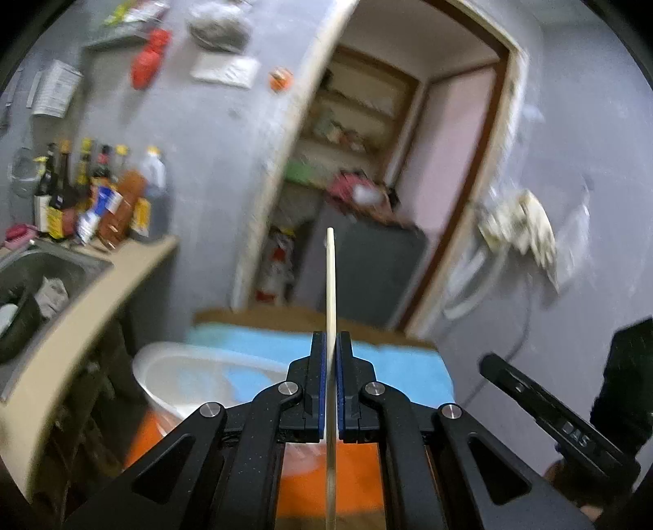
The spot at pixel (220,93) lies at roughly 485 millimetres from the camera.
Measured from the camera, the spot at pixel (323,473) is 232 millimetres away.
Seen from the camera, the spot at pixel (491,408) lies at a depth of 633 millimetres.
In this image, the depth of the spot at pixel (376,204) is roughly 1380 millimetres.
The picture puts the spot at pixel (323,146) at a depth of 1799 millimetres.
